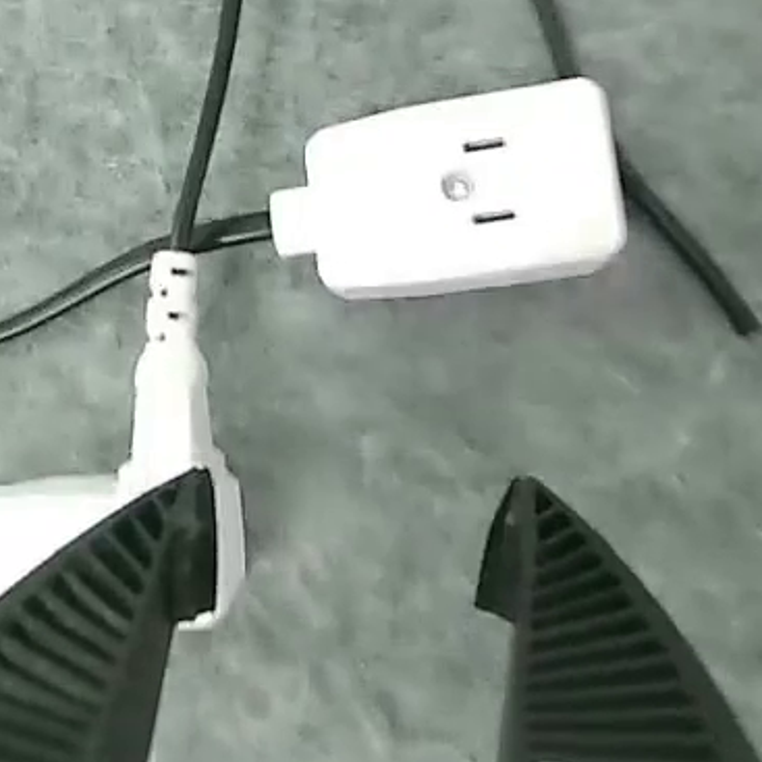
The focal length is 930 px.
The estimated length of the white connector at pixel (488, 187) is 5.7 cm.
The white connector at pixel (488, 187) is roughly 3.1 cm across.
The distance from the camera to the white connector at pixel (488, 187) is 15.3 cm.
